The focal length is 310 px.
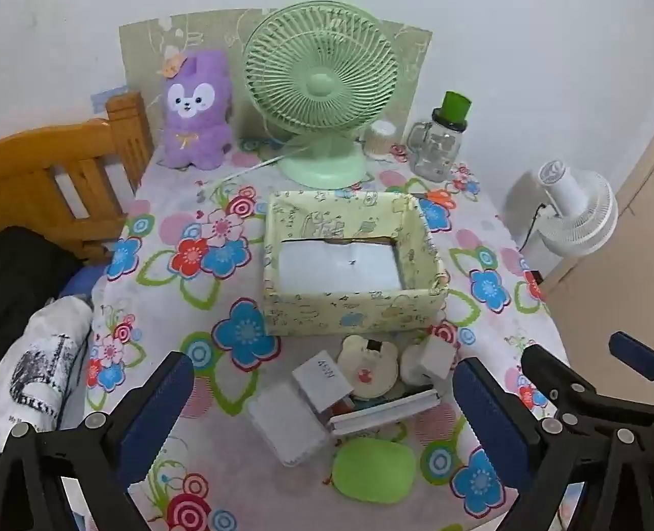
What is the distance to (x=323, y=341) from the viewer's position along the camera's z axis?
1.223 feet

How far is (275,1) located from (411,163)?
0.419 meters

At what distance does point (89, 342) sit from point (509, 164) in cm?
115.4

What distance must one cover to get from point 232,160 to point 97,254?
0.545m

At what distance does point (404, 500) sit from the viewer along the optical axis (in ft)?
0.871

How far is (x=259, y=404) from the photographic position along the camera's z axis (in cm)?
29.3

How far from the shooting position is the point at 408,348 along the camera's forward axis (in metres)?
0.364

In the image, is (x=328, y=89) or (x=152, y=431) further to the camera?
(x=328, y=89)

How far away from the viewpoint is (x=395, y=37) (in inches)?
18.55

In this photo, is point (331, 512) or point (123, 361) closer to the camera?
point (331, 512)

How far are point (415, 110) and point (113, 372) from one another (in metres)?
0.732

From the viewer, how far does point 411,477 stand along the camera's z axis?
27.8 cm

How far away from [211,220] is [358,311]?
28.3cm

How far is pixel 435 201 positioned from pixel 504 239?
0.156 meters

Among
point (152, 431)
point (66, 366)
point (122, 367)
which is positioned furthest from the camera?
point (66, 366)

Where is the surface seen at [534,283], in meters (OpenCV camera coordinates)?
(0.377, 0.032, 0.477)

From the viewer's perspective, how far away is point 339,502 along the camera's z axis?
0.855ft

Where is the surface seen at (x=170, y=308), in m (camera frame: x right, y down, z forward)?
(-0.203, 0.056, 0.368)

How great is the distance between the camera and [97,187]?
0.573m

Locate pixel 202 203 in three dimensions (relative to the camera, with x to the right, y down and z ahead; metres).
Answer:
(-0.207, -0.103, 0.484)

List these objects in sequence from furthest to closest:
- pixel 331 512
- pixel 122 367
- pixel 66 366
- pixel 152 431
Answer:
pixel 66 366 → pixel 122 367 → pixel 331 512 → pixel 152 431

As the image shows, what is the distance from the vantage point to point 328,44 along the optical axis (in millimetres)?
303

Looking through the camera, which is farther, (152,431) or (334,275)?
(334,275)
